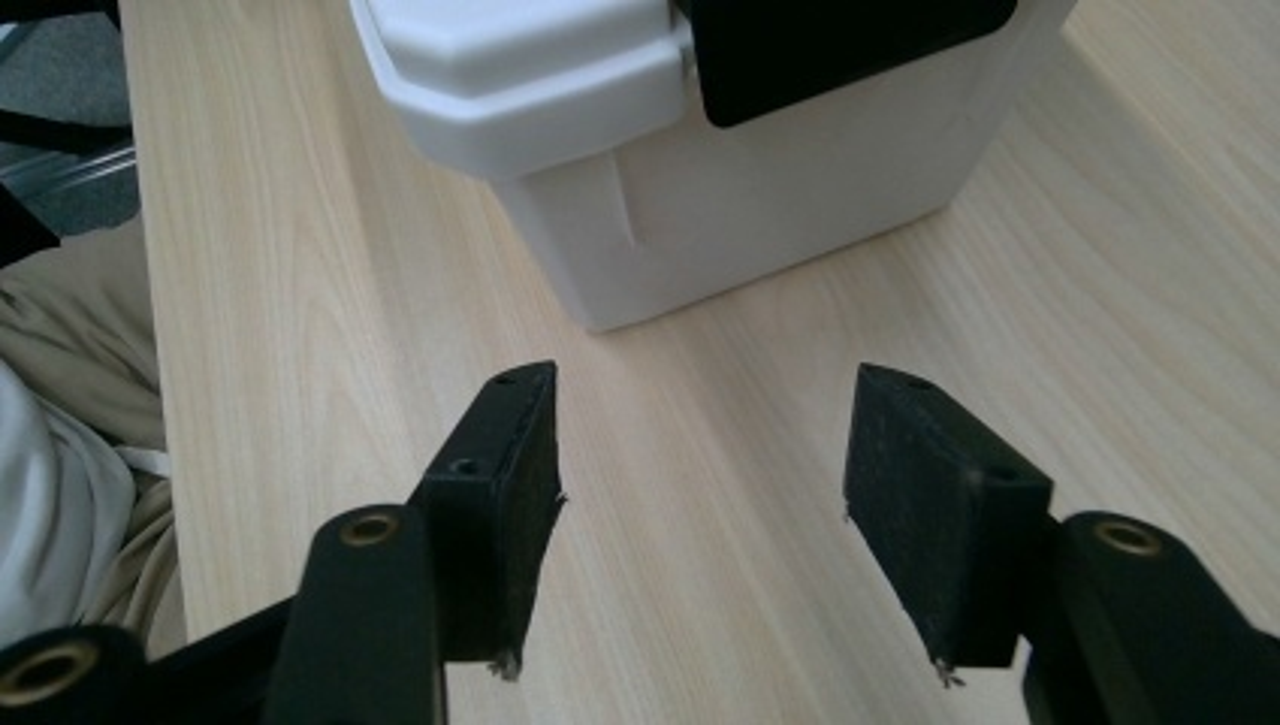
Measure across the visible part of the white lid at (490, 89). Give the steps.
Physical size ~ 5.6 cm
Edges: (381, 89), (680, 89)
Apparent size = 680 - 381 = 299 px
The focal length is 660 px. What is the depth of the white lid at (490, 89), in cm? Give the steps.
Depth = focal length * physical size / apparent size = 660 * 5.6 / 299 = 12.4 cm
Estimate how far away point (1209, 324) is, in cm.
22.8
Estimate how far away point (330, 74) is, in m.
0.311
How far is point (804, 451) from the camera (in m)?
0.228
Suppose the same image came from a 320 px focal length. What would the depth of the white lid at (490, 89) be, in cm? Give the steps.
Depth = focal length * physical size / apparent size = 320 * 5.6 / 299 = 6.0 cm
